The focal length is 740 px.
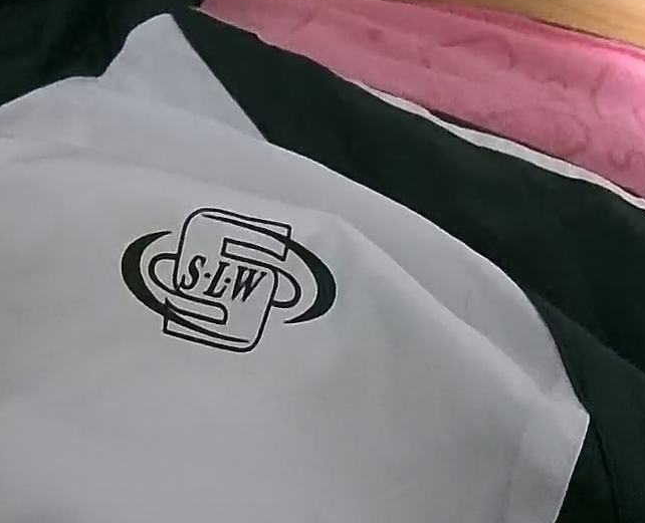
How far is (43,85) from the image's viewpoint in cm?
20.4

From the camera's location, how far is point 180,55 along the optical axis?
0.21 metres

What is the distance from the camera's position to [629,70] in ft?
0.93

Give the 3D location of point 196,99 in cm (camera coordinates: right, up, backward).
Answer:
(-3.4, 4.5, -20.2)

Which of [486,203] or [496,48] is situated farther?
[496,48]

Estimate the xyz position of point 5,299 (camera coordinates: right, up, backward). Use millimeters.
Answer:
(-58, -6, -130)

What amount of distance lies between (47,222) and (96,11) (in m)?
0.12

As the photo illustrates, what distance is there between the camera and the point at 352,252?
142 mm

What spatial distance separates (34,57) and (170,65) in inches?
1.85

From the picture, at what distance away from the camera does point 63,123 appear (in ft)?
0.61

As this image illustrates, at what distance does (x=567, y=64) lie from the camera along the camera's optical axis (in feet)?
0.92

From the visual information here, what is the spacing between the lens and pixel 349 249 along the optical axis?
14.2cm

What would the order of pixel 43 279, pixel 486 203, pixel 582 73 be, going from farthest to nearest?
pixel 582 73 > pixel 486 203 > pixel 43 279

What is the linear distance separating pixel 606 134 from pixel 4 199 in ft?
0.66

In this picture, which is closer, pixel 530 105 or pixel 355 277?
pixel 355 277

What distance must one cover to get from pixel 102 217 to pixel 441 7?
0.20m

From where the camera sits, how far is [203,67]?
0.21 meters

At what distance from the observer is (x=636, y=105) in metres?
0.27

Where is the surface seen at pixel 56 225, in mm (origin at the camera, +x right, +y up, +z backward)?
(-50, 8, -136)

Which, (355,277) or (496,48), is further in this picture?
(496,48)

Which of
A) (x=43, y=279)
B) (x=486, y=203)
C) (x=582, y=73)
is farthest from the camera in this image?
(x=582, y=73)

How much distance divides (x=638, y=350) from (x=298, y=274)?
3.35 inches

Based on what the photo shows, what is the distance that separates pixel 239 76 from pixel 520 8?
0.485ft
